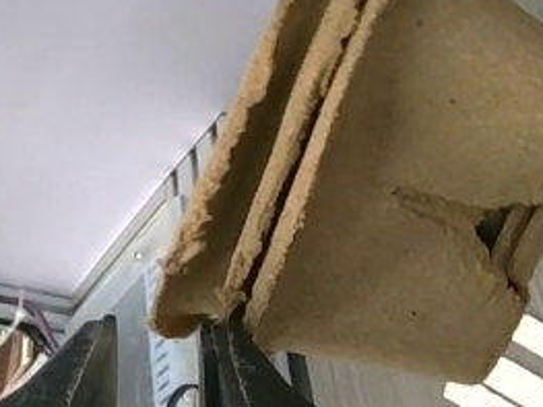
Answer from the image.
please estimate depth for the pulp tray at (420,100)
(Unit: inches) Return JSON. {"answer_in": 6.0}
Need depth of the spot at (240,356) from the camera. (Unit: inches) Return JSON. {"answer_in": 4.7}
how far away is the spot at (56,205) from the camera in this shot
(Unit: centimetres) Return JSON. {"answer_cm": 65.2}
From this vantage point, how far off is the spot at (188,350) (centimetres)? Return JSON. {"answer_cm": 54.4}
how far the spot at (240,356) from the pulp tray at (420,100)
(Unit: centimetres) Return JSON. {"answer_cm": 6.1}
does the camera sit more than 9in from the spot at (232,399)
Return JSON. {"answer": false}
